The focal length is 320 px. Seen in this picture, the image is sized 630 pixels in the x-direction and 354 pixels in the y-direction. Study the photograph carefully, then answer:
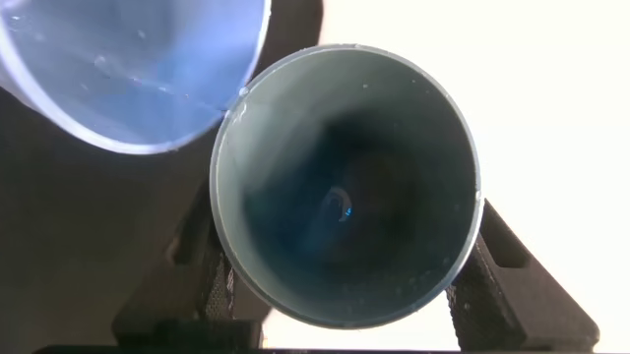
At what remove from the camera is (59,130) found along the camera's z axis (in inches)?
6.23

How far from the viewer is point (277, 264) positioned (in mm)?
95

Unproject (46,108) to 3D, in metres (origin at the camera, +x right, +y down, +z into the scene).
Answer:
(-0.059, -0.016, 0.070)

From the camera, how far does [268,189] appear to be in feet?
0.365

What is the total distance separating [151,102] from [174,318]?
0.078 m

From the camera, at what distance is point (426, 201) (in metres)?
0.102

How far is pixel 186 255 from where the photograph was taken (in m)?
0.083

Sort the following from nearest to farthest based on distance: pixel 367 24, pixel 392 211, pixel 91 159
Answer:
pixel 392 211 < pixel 91 159 < pixel 367 24

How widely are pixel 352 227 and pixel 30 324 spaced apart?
0.611 ft

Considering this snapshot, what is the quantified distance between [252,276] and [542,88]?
1.412 ft

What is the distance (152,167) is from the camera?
0.704ft

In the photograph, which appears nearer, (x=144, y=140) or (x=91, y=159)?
(x=144, y=140)

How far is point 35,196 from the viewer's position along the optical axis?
0.159m

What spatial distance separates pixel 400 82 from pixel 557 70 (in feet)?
1.321

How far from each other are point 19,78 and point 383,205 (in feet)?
0.372

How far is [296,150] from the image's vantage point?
0.376ft

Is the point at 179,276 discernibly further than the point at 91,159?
No

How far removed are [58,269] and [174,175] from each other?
8.8 cm

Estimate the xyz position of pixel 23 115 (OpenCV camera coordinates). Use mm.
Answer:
(-131, -29, 143)

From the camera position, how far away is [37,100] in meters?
0.069

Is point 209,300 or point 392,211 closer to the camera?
point 209,300

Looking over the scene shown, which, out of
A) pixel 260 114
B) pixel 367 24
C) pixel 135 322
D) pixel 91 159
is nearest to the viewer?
pixel 135 322

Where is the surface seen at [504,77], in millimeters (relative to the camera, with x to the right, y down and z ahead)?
(223, -120, 368)
